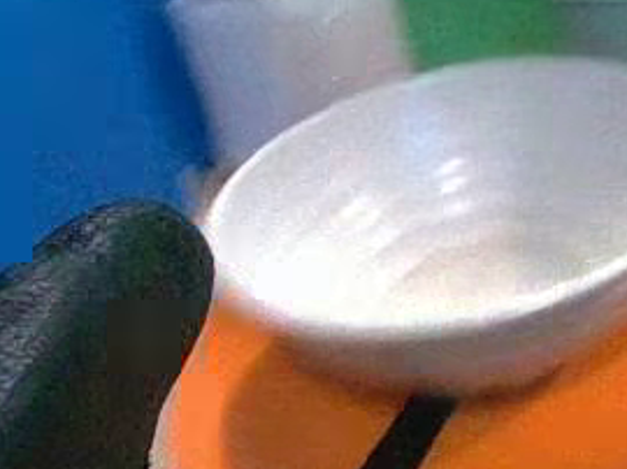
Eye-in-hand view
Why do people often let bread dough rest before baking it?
Resting gives the yeast time to make gas so the dough rises.
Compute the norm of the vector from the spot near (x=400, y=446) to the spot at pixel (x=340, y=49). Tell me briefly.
Around 8.5 inches.
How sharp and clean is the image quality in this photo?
The image is soft and grainy, with a blurry background.
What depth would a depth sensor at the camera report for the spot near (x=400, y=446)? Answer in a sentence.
It's about 11.2 inches away.
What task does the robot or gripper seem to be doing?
Picking up or placing a bowl
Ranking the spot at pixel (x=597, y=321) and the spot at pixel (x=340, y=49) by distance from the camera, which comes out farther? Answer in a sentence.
The spot at pixel (x=340, y=49) is further.
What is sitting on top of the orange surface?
A white bowl
